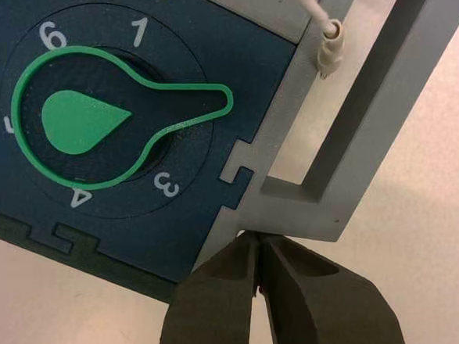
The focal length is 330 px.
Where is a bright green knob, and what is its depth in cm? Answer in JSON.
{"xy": [102, 118], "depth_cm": 10.9}
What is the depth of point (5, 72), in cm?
10.7
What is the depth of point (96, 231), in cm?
12.4
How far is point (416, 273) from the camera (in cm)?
22.8
